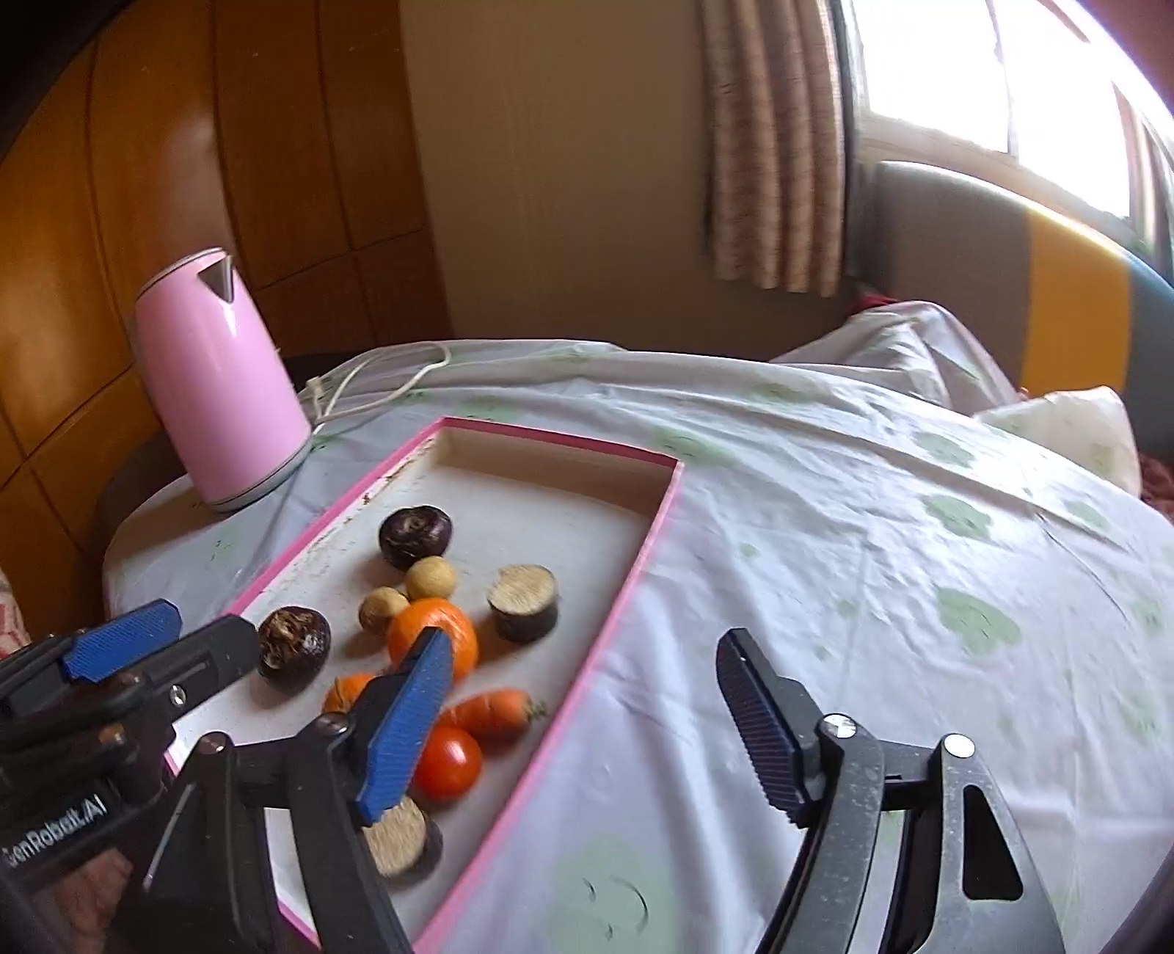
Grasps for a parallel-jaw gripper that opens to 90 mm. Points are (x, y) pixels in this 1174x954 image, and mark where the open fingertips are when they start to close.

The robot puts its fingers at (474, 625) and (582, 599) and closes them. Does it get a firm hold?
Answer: Yes

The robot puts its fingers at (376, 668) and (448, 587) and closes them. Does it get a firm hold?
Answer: No

